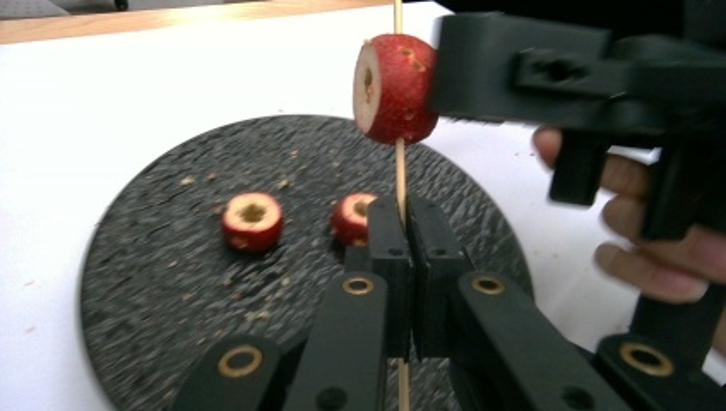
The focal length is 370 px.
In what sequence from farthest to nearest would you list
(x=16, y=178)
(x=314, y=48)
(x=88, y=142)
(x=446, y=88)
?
(x=314, y=48), (x=88, y=142), (x=16, y=178), (x=446, y=88)

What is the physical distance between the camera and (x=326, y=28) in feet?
1.355

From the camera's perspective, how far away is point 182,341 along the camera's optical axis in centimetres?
14.5

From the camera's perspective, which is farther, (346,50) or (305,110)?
(346,50)

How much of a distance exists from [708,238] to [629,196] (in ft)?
0.094

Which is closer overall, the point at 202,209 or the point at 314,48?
the point at 202,209

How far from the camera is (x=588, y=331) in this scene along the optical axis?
0.653 ft

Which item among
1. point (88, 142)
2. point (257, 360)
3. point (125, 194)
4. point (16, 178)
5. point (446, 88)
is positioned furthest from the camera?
point (88, 142)

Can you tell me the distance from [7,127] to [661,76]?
32.2cm

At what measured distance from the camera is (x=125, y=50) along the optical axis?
1.018 ft

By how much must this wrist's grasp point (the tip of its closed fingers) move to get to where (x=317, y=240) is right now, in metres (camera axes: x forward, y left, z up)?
(0.085, 0.034, -0.011)

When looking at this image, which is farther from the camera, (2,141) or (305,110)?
(305,110)

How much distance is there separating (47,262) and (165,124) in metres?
0.117

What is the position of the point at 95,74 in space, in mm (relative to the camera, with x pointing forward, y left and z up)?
(279, 203, 100)

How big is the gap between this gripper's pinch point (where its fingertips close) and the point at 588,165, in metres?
0.085

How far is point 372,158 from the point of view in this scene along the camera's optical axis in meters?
0.245

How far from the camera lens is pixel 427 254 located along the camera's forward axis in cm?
7.2

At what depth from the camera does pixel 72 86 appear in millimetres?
265

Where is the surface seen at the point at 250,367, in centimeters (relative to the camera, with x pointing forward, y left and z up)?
(5.4, 1.7, -2.4)

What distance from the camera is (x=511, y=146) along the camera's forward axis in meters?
0.313

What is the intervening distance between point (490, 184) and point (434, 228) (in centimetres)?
20.9

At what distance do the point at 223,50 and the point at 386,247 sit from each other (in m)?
0.329

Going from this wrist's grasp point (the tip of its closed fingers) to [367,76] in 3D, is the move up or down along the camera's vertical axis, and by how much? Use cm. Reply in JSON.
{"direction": "up", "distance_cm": 4.0}

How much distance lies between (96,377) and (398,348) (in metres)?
0.112

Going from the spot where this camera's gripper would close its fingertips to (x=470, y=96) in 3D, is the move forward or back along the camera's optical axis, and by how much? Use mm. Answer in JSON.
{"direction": "back", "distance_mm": 18}

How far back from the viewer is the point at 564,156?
14.6 cm

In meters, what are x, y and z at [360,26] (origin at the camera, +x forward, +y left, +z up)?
(0.435, 0.004, 0.211)
